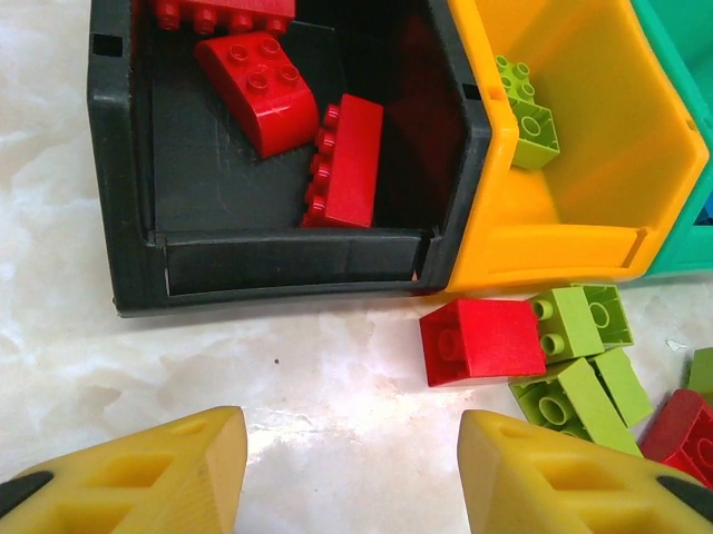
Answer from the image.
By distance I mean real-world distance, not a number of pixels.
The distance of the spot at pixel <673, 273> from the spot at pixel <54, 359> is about 11.2 inches.
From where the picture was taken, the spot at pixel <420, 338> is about 7.9 inches away.
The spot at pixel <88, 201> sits 6.7 inches from the camera.
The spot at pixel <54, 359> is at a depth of 5.9 inches.
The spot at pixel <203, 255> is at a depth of 5.4 inches.
